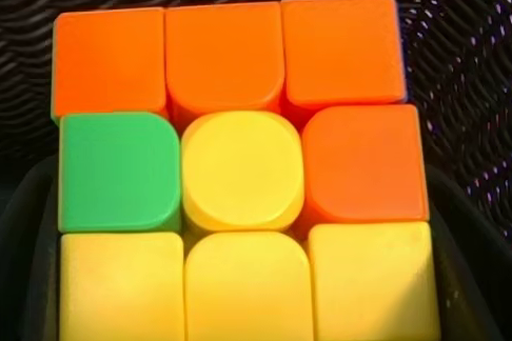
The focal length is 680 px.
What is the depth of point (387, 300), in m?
0.103
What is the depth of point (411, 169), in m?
0.108
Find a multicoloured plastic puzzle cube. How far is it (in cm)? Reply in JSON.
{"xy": [243, 197], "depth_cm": 10.7}
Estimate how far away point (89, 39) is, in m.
0.116
